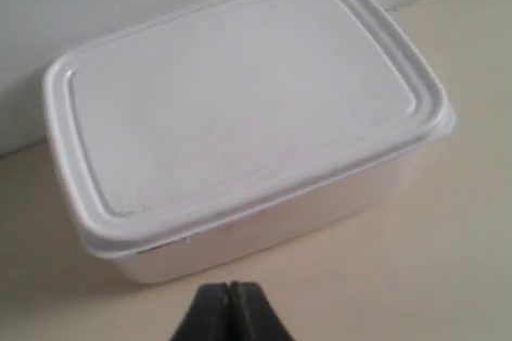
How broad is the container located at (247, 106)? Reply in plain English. Looks like 180 mm.
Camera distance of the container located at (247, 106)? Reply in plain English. 256 mm or so.
